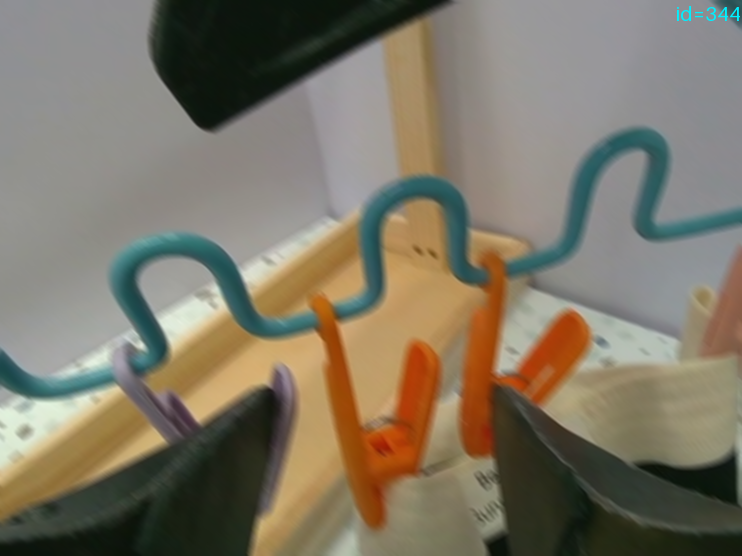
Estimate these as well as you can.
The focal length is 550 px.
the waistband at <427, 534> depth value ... 16 centimeters
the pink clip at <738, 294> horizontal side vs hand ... right
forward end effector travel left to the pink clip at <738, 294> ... 3 centimeters
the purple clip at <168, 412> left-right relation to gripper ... left
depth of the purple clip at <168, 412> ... 13 centimeters
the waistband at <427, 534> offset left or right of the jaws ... 1 centimeter right
